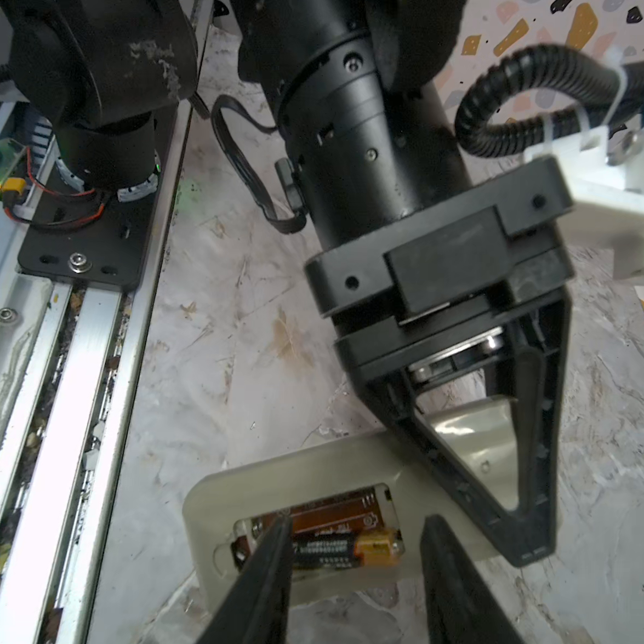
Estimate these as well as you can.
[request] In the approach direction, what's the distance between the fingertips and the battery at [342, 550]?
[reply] 1.8 centimetres.
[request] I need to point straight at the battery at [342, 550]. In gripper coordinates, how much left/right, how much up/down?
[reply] Left 0.4 centimetres / down 3.2 centimetres.
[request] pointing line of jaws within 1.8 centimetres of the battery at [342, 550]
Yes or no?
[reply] No.
